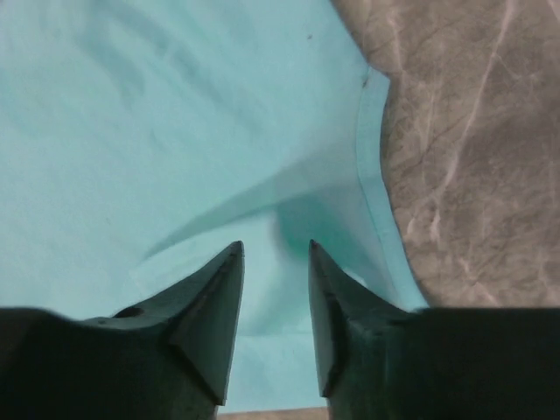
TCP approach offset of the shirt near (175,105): 13.6 cm
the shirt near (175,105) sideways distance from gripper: 7.7 cm left
